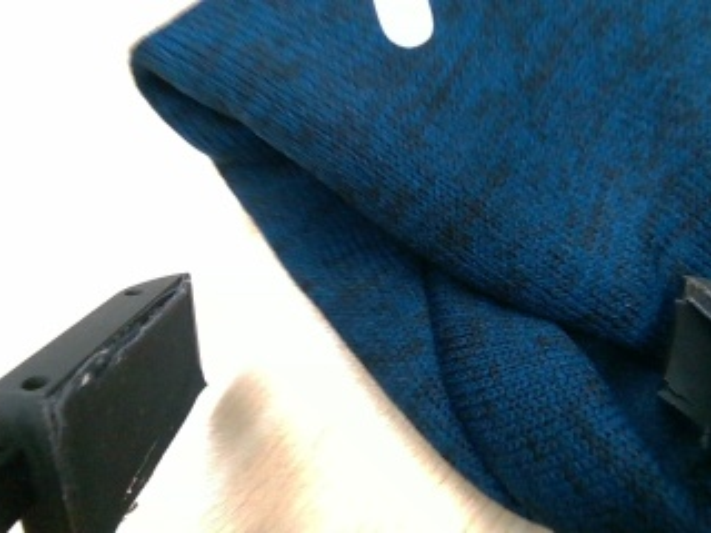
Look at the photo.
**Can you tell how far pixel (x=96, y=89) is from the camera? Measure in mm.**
159 millimeters.

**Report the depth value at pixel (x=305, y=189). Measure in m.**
0.107 meters.

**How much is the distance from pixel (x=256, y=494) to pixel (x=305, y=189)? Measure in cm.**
6.7 centimeters.

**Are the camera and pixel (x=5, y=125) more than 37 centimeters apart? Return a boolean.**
False

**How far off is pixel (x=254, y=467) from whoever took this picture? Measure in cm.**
10.7 centimeters.

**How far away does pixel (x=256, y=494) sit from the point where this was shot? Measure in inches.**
4.1 inches.

